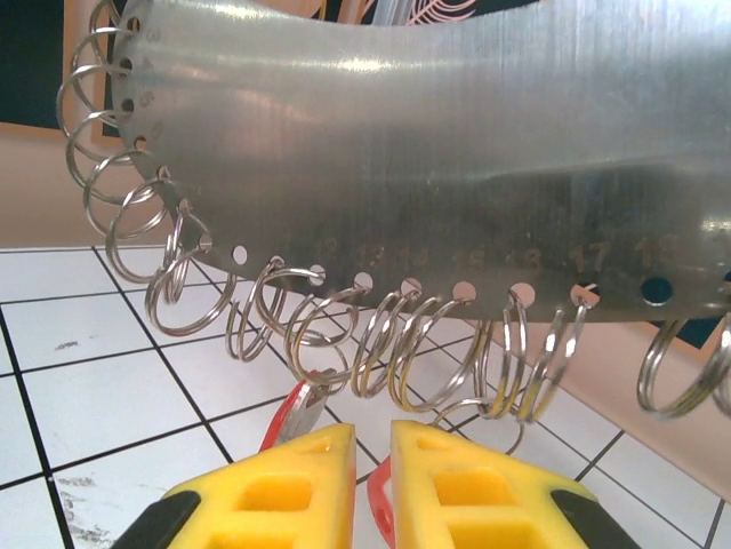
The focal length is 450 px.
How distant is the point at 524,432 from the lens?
44.3 centimetres

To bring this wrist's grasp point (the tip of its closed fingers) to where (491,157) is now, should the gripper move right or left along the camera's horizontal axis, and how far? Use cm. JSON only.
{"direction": "right", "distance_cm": 2.0}

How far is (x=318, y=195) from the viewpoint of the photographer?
0.090 metres

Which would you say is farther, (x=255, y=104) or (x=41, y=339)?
(x=41, y=339)

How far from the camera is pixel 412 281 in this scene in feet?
0.289

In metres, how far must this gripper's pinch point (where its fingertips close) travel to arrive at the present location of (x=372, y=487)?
0.253

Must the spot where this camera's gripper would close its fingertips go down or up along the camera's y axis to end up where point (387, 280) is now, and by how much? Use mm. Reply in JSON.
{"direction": "up", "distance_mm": 34}

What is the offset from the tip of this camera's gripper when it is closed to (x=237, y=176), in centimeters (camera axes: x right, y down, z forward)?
(-2.9, -5.6, 0.1)

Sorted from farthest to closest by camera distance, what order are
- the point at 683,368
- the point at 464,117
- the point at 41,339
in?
the point at 683,368
the point at 41,339
the point at 464,117

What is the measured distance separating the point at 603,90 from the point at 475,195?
25mm

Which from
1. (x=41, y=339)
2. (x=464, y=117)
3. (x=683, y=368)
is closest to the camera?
(x=464, y=117)

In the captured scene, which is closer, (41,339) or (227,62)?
(227,62)

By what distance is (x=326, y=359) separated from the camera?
460mm

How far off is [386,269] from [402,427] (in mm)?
30

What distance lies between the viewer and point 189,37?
94 mm

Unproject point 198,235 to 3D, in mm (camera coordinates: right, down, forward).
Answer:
(-37, -10, 101)

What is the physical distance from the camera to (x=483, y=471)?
0.229 ft

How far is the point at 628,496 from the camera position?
406 mm

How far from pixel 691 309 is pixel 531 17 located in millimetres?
54

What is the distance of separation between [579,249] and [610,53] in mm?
31

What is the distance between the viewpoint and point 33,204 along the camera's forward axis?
0.533 meters

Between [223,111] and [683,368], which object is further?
[683,368]

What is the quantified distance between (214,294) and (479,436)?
12.59 inches

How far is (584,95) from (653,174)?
17mm

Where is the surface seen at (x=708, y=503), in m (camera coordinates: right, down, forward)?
(0.330, 0.215, 0.430)

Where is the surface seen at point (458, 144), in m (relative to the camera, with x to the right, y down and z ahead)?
(0.016, -0.024, 0.079)

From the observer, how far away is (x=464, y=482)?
0.232ft
